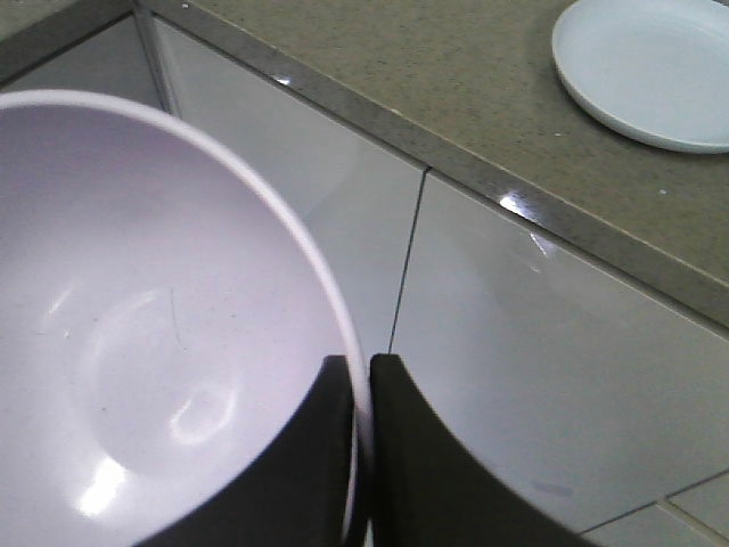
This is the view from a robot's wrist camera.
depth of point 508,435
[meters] Around 0.839 meters.
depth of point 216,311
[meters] Around 0.165 meters.
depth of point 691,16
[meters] Around 0.589 meters.
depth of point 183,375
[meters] Around 0.167 meters.
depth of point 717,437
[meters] Around 0.549 meters.
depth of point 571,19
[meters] Around 0.570 meters.
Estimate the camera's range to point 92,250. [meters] 0.163 meters, roughly.
